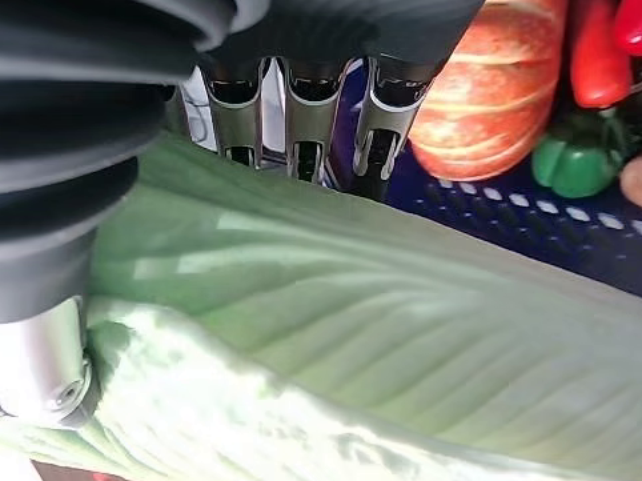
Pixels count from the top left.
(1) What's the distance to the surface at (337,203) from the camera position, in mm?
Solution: 119 millimetres
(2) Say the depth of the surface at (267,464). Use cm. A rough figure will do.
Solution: 11 centimetres
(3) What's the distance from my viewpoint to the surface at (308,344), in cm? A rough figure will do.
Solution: 10 centimetres
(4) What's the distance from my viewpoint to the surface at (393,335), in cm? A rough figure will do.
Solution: 11 centimetres
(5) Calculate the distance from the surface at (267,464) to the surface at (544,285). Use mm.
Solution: 93 millimetres
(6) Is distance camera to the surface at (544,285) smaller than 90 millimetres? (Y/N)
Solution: N
